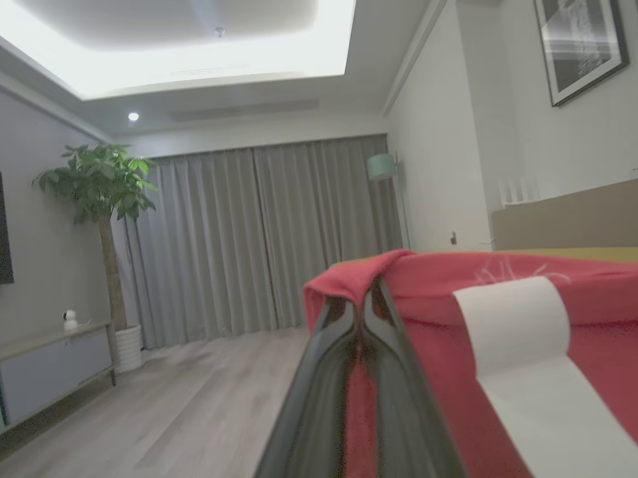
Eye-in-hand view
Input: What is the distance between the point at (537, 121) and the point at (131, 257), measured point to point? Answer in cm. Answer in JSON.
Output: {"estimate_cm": 372.1}
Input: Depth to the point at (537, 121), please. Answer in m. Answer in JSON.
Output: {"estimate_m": 1.599}
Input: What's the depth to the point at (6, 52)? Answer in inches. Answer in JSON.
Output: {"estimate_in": 84.0}
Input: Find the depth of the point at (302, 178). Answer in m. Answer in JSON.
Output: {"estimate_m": 3.621}
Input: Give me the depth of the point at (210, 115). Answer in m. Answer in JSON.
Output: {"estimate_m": 3.416}
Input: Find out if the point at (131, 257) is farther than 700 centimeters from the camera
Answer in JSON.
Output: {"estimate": false}
